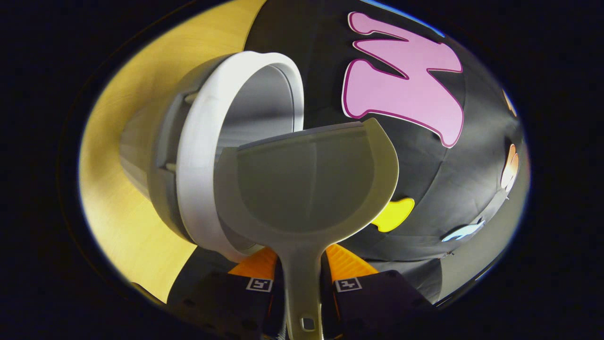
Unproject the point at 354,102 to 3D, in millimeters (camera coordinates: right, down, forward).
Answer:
(103, -161, 259)

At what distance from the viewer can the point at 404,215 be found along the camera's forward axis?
336 mm

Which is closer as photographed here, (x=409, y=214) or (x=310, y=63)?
(x=310, y=63)

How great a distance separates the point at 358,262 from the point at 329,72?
1.153 ft

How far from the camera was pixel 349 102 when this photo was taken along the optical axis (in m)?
0.26

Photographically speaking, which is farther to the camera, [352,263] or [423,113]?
[423,113]

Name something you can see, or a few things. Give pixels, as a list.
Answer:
- dustpan (306, 184)

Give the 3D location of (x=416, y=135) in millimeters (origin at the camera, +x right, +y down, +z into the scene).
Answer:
(234, -89, 238)

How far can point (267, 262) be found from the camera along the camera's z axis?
0.324 ft

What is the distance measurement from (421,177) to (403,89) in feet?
0.74

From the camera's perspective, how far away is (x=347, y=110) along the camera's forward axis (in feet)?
0.91

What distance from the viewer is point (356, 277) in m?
0.07

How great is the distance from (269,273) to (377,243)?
0.52m

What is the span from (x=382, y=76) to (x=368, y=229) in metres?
0.47

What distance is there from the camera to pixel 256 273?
0.08 meters

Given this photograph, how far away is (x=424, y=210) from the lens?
314 mm

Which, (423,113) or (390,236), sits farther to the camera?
(390,236)

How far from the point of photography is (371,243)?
0.46 metres
